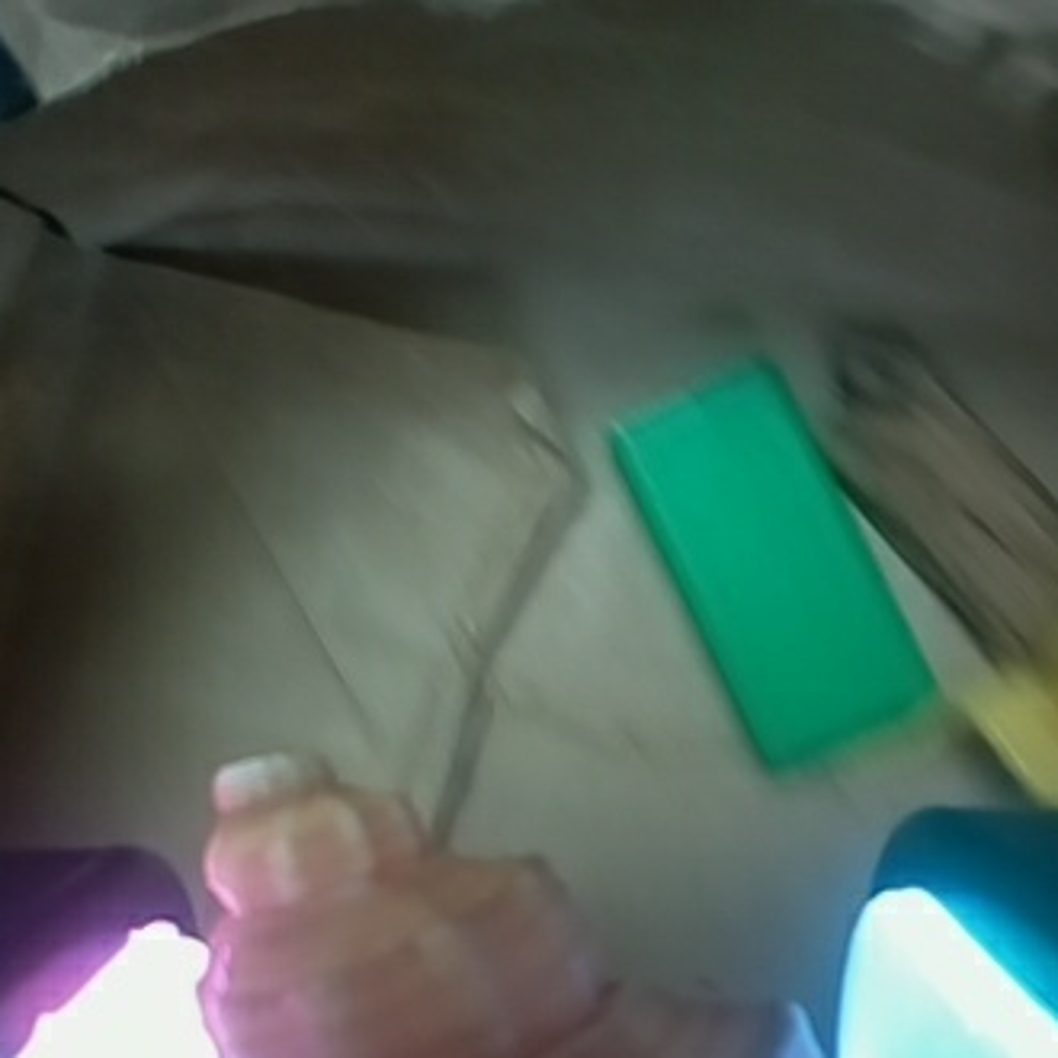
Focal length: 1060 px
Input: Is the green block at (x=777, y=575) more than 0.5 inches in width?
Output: Yes.
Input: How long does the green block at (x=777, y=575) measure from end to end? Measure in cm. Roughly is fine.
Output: 6
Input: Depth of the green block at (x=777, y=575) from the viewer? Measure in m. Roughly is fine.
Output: 0.17
